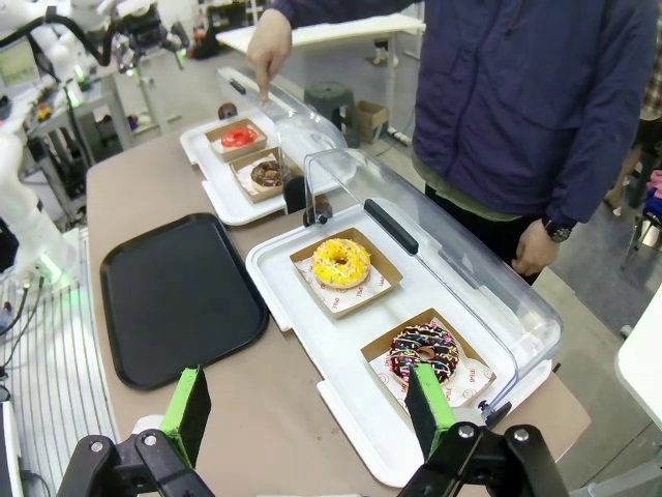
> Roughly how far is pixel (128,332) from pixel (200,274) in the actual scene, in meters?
Close to 0.164 m.
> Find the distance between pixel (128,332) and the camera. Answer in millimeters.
Looks like 555 mm.
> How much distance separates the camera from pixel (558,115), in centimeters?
47.9 cm or so.
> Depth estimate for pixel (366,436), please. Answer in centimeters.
The camera is 42.4 cm from pixel (366,436).
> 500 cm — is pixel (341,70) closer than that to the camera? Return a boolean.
true
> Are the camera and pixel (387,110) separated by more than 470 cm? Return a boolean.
false
